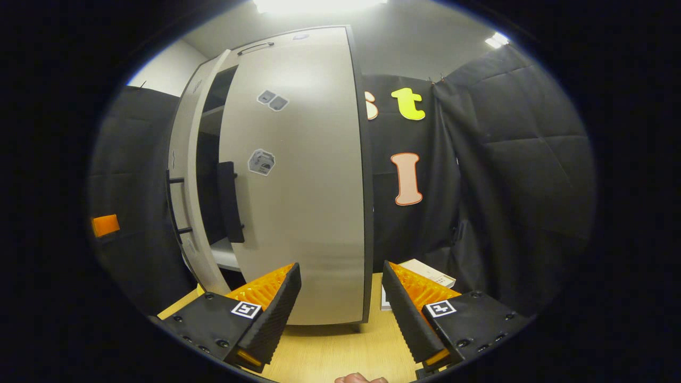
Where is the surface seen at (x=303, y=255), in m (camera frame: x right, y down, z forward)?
(-0.065, 0.118, 0.272)

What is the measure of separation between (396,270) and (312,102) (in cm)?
28.2

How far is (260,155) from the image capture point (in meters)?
0.240

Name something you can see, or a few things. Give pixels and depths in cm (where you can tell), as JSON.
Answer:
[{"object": "white box", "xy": [425, 273]}, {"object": "shelf", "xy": [223, 253], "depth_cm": 37.8}]

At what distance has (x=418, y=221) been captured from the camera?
0.807m

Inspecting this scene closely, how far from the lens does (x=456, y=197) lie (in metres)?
0.749

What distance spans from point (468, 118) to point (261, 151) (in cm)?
87.4

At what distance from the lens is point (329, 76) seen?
0.758 ft

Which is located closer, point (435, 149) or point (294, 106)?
point (294, 106)

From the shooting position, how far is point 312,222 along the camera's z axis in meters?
0.265

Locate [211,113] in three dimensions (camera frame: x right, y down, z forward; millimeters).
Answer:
(-340, -244, 295)

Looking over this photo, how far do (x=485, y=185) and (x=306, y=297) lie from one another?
0.823 m

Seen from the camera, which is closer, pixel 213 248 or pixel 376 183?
pixel 213 248

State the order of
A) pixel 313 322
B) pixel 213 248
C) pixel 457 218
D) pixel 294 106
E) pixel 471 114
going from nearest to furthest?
1. pixel 294 106
2. pixel 313 322
3. pixel 213 248
4. pixel 471 114
5. pixel 457 218

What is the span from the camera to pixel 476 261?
60.2cm

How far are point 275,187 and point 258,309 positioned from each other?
0.705 feet

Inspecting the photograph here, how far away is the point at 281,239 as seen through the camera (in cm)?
26.4

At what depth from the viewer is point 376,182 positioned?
782 mm
